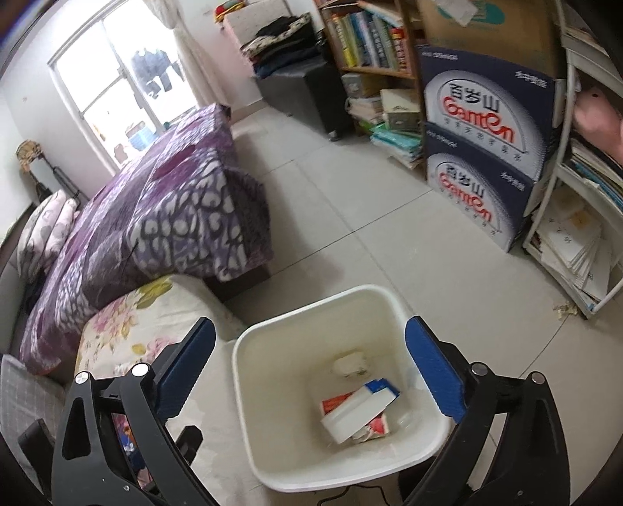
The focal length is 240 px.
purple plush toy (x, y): Not visible
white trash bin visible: YES
